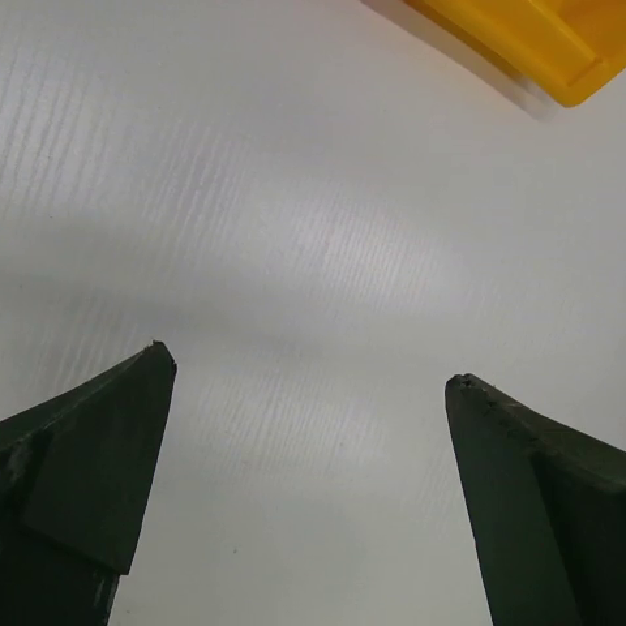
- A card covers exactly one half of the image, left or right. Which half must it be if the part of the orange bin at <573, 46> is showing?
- left
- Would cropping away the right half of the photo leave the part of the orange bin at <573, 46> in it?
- no
